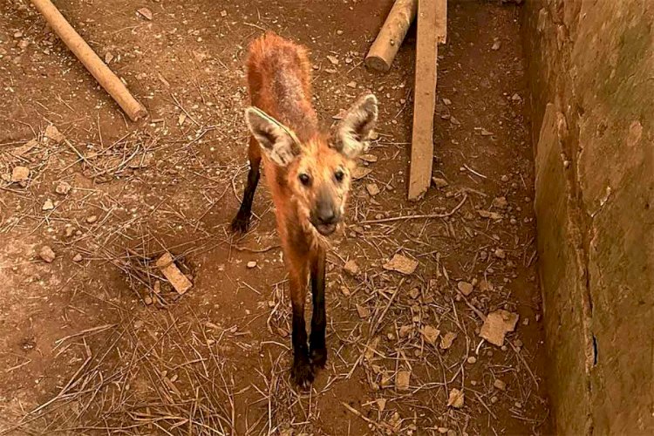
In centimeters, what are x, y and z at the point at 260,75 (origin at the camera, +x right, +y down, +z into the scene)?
(-43, -91, 420)

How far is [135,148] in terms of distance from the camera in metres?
5.16

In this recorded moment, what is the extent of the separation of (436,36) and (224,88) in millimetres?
1818

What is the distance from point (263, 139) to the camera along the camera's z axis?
10.8ft

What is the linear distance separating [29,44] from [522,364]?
4851 mm

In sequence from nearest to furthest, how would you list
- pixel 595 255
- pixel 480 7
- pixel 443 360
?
pixel 595 255
pixel 443 360
pixel 480 7

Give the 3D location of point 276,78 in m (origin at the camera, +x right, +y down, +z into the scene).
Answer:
(-0.31, -0.85, 4.02)

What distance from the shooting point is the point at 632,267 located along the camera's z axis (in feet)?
8.96

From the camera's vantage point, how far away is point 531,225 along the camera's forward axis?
4684 millimetres

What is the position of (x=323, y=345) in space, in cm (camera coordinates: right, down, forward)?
(-2, 79, 407)

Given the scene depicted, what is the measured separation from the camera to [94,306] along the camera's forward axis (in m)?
4.37

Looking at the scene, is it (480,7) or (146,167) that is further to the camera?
(480,7)

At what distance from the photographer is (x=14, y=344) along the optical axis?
4203mm

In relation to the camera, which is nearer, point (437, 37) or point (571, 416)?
point (571, 416)

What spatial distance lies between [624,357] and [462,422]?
1.39m

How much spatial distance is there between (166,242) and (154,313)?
563 mm

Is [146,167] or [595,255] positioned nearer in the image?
[595,255]

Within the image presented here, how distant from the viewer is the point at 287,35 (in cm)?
587

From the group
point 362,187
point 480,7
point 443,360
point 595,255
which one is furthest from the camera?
point 480,7

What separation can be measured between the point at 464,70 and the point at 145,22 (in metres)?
2.88

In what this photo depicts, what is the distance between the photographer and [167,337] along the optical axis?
13.9 feet

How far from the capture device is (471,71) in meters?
5.62

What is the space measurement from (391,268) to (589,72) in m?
1.78
